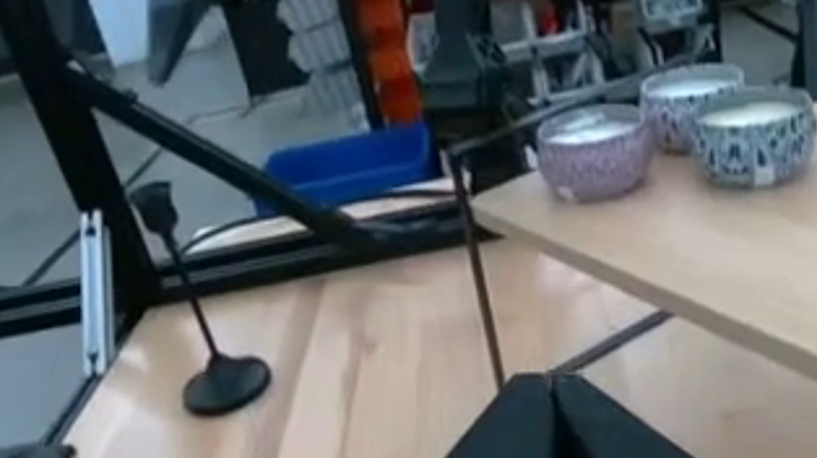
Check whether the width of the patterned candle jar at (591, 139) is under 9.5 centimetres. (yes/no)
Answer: yes
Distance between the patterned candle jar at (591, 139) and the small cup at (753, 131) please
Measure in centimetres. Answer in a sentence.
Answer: Going straight from the patterned candle jar at (591, 139) to the small cup at (753, 131) covers 8.8 centimetres.
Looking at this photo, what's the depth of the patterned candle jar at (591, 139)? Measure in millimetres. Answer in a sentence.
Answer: Looking through the camera, the patterned candle jar at (591, 139) is about 461 millimetres away.
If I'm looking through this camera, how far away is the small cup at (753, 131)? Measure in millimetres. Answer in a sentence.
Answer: The distance from the camera to the small cup at (753, 131) is 409 millimetres.
